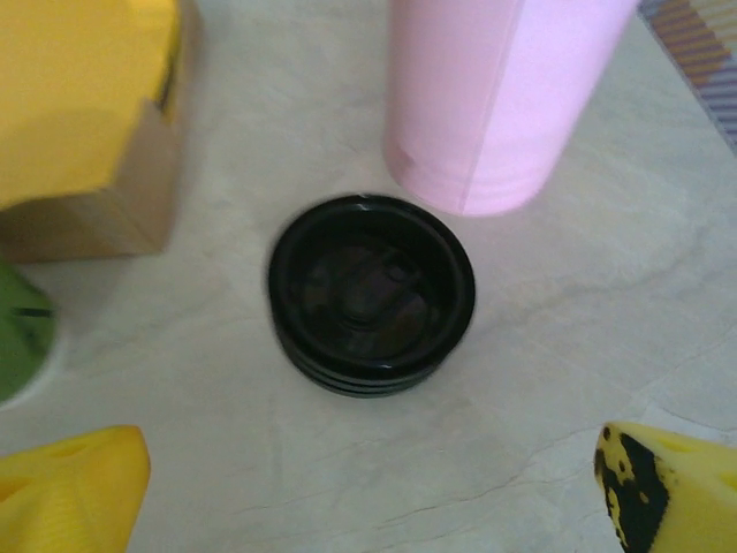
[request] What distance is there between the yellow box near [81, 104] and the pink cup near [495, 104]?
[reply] 0.230 meters
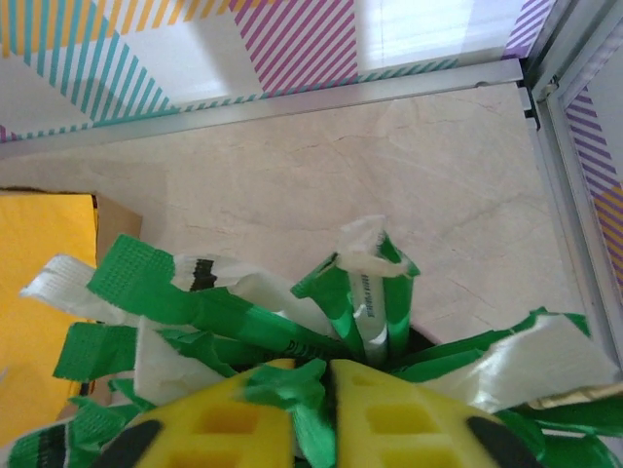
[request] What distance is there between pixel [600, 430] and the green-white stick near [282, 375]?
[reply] 0.064 meters
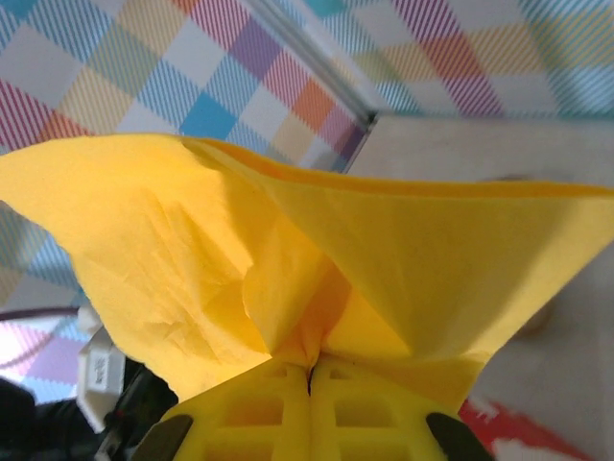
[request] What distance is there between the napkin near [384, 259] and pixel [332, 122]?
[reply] 0.844 meters
